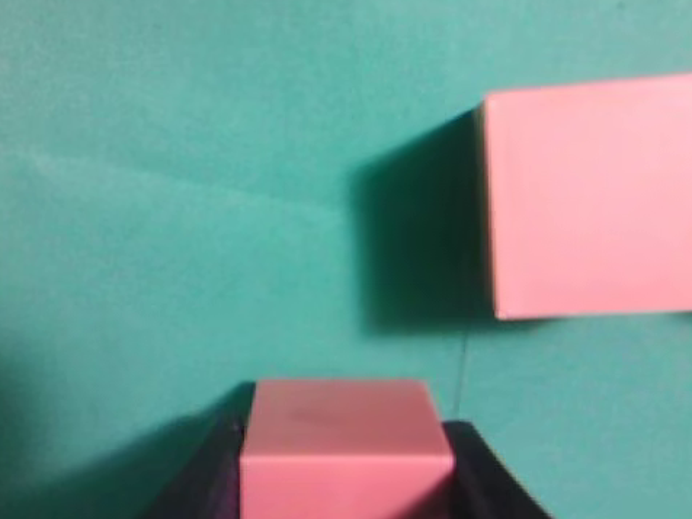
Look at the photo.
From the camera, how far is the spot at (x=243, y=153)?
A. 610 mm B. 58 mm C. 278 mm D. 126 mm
D.
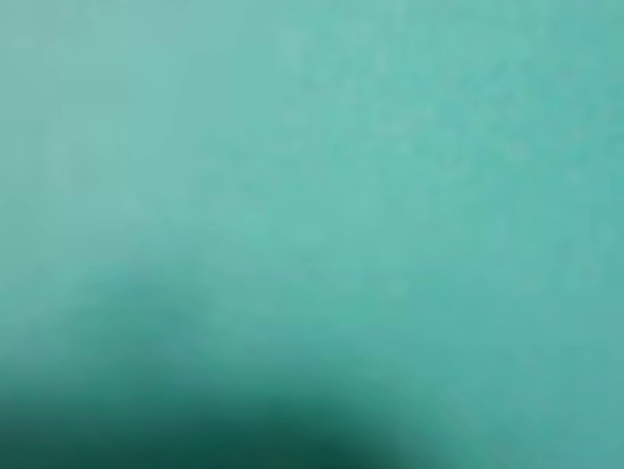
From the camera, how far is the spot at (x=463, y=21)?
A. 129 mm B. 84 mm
A.
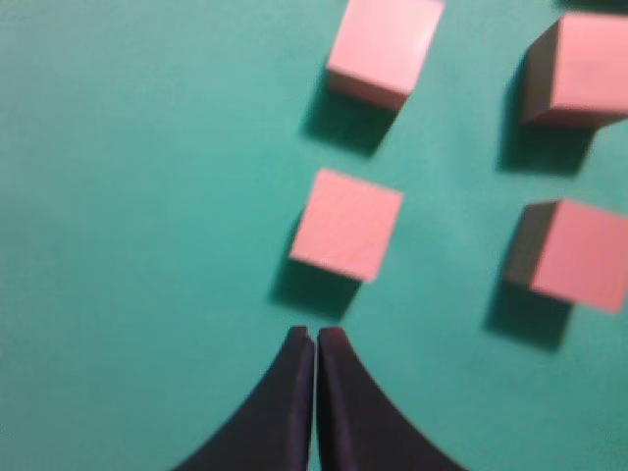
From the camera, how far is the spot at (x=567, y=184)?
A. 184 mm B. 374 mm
A.
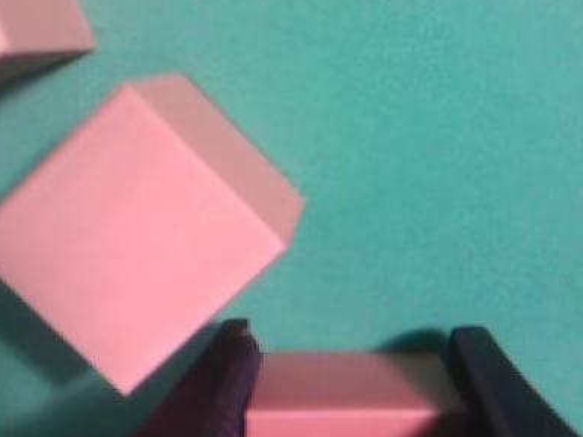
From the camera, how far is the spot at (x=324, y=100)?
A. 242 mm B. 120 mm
B.
